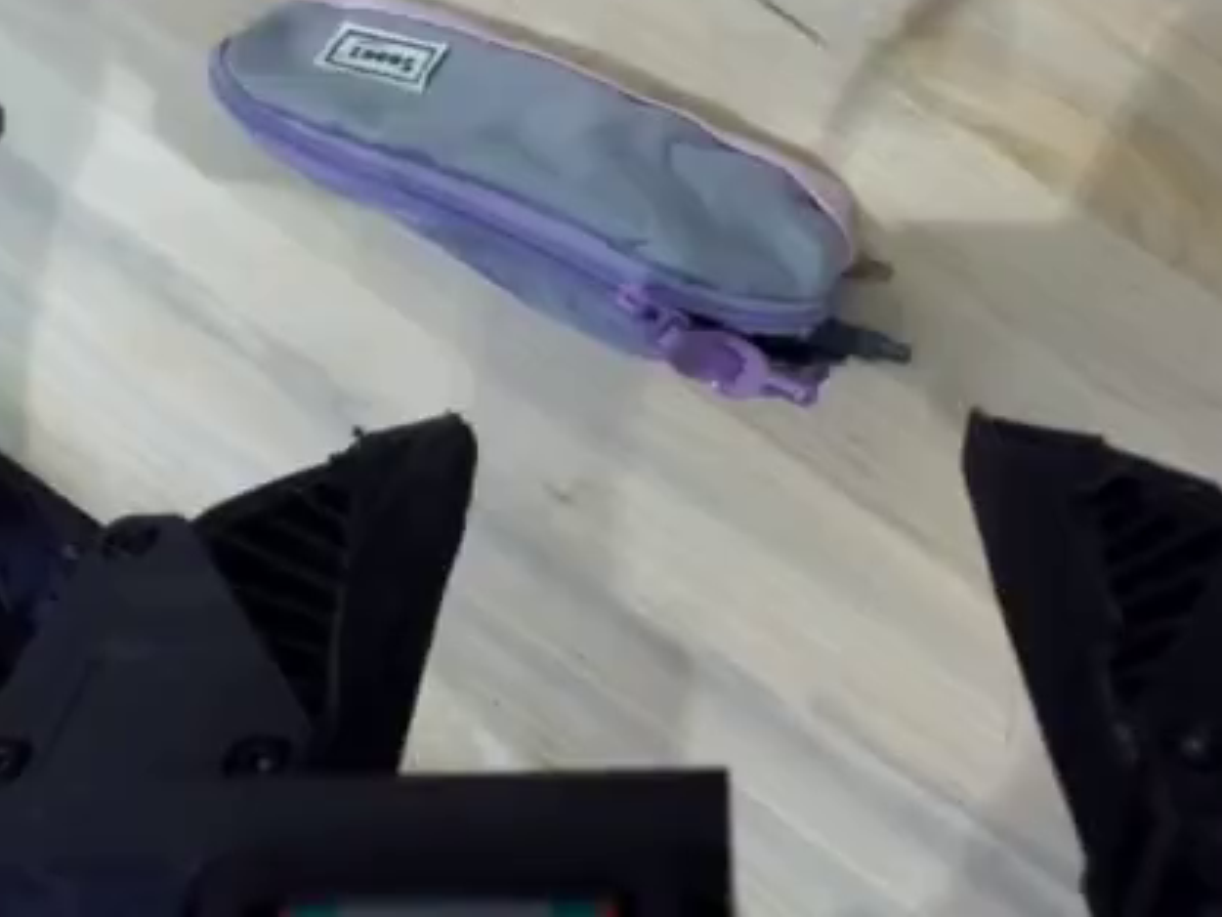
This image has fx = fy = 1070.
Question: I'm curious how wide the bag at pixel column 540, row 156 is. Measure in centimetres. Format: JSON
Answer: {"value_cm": 7.8}

